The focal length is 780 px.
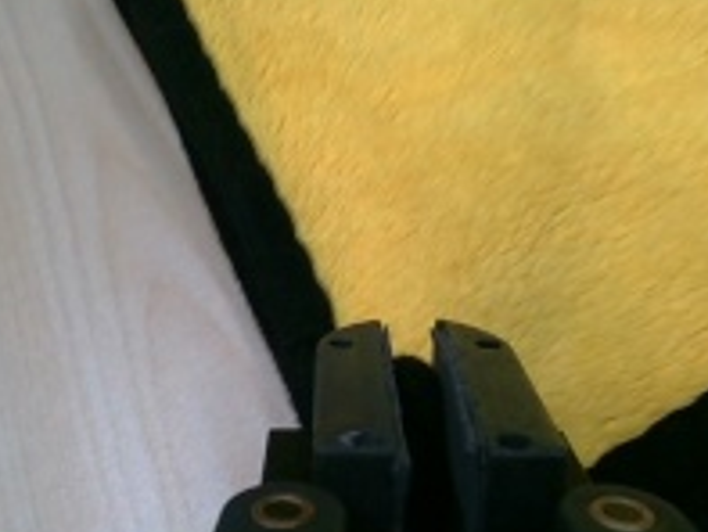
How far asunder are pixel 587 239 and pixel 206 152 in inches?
3.14

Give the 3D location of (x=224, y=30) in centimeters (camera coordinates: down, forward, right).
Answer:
(-5.6, 18.9, -3.1)

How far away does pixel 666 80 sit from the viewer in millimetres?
167

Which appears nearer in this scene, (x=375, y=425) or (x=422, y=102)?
(x=375, y=425)

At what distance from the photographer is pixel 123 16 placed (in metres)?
0.20

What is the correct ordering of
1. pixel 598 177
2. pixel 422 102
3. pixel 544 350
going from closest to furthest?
pixel 544 350, pixel 598 177, pixel 422 102

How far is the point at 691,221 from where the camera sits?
0.14 m

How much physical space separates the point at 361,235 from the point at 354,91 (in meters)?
0.04

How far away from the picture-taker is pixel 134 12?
19.0 cm

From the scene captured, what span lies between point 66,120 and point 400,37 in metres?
0.08

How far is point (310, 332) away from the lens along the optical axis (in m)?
0.13

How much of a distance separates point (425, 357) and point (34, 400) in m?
0.07

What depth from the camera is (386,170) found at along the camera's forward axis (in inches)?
6.29

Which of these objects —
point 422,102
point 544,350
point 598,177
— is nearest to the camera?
point 544,350

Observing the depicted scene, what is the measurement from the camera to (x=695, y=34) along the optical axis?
173 millimetres

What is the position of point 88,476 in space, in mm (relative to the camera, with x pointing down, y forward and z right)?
(37, 132, -46)

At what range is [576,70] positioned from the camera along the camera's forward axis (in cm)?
17.2

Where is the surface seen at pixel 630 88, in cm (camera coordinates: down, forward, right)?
(-3.7, 16.7, 5.7)

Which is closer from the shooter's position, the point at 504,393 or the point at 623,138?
the point at 504,393

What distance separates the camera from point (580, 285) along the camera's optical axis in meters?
0.13

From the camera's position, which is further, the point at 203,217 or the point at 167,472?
the point at 203,217

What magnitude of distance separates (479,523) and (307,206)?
9.3 cm

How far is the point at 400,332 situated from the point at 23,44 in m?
0.14
